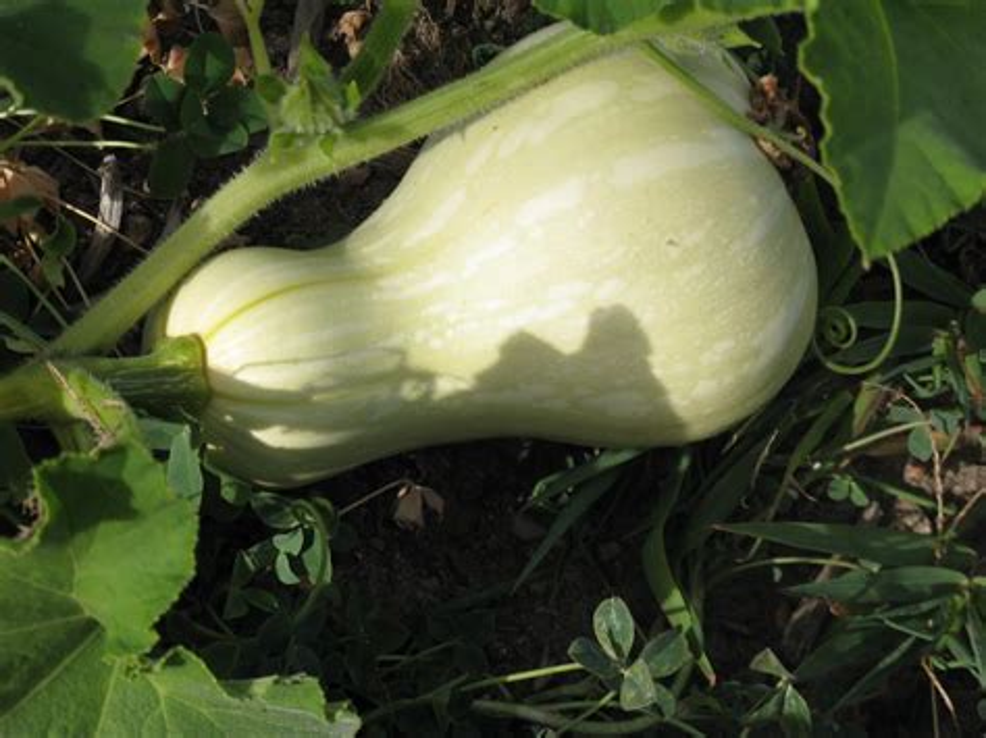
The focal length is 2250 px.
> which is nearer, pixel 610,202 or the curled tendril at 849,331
pixel 610,202
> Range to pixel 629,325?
approximately 765 mm
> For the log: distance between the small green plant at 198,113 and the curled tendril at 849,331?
approximately 264 mm
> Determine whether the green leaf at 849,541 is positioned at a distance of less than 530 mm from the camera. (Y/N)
N
